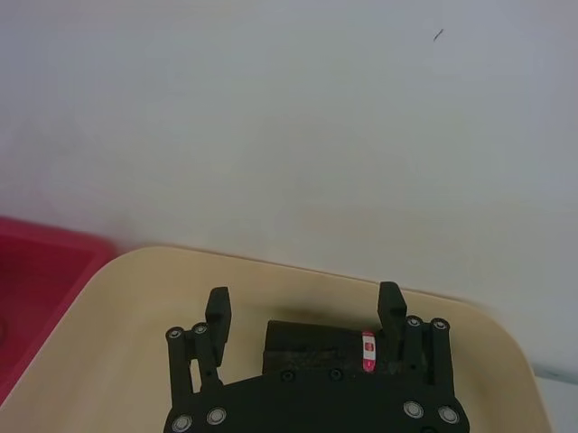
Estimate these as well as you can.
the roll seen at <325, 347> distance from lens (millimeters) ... 271
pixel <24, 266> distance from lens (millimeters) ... 344
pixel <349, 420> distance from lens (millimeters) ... 98
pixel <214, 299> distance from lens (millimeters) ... 161
